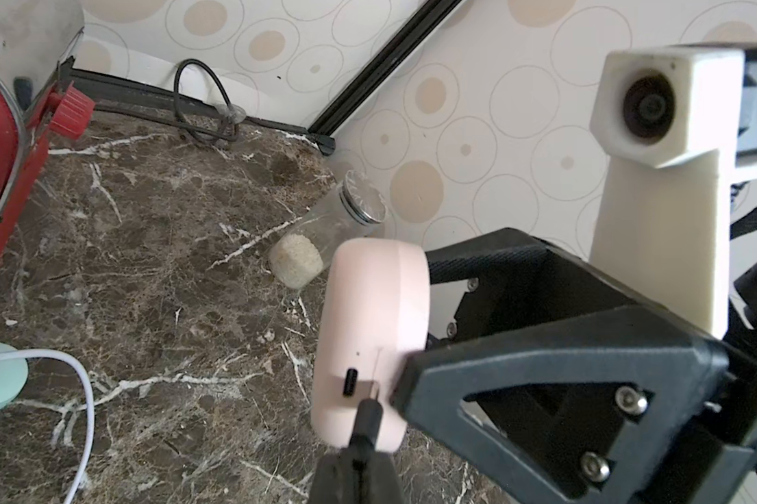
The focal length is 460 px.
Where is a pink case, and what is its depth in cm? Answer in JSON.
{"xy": [378, 287], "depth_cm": 12.1}
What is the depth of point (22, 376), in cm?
31.2
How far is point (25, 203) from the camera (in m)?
0.38
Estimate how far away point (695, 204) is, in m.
0.14
